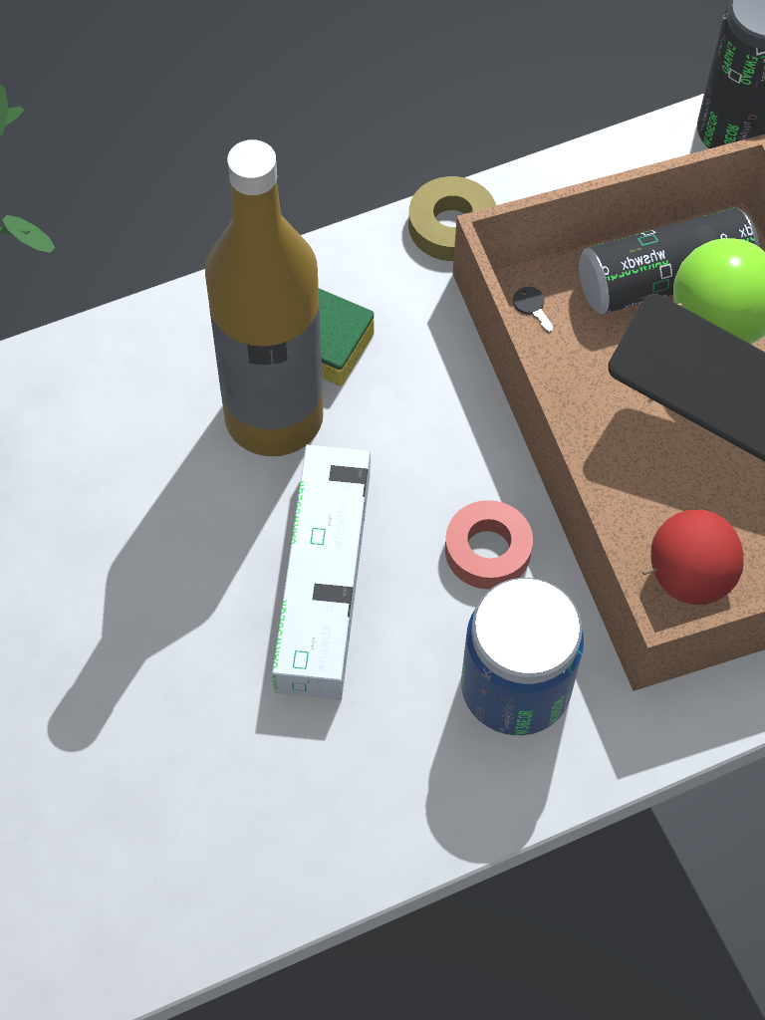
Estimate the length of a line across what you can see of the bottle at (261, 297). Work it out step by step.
True size ≈ 7.4 cm
Edge pixels: (208, 300), (318, 295)
Apparent size = √((318 - 208)² + (300 - 295)²) = 110 px
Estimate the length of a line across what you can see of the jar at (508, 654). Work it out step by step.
True size ≈ 7.6 cm
Edge pixels: (464, 649), (579, 663)
Apparent size = √((579 - 464)² + (663 - 649)²) = 116 px
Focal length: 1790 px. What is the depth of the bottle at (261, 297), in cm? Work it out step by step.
Depth = focal length · true size / apparent size = 1790 · 7.4 / 110 = 120.4 cm
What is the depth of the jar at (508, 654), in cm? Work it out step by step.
Depth = focal length · true size / apparent size = 1790 · 7.6 / 116 = 117.3 cm
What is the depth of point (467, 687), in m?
1.227
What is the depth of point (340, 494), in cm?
129.4
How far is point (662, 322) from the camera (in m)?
1.317
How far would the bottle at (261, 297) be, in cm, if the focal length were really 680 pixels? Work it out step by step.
Depth = focal length · true size / apparent size = 680 · 7.4 / 110 = 45.7 cm
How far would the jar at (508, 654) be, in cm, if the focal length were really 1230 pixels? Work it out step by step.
Depth = focal length · true size / apparent size = 1230 · 7.6 / 116 = 80.6 cm
